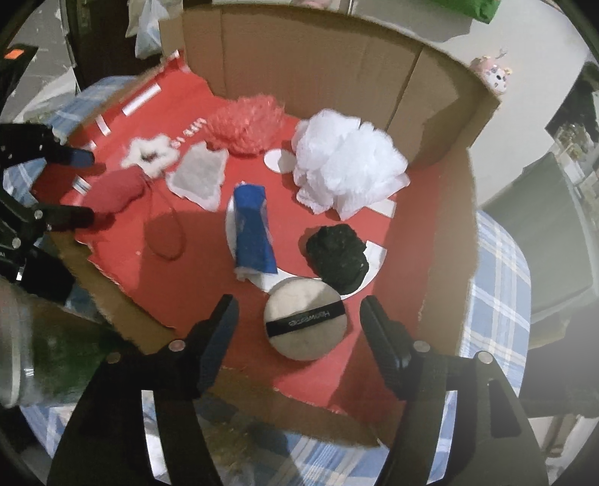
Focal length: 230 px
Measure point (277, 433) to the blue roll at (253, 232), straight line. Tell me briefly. About 5.6 inches, straight-line.
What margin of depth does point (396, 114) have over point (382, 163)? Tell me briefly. I'd say 1.5 inches.
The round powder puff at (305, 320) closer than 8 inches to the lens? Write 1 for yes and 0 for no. 1
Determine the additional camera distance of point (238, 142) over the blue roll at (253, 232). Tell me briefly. 1.0 inches more distance.
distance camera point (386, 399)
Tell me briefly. 4.7 inches, roughly.
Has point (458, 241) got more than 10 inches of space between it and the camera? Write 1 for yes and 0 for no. 0
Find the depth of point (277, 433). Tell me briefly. Close to 4.6 inches.
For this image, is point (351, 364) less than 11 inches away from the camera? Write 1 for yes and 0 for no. 1
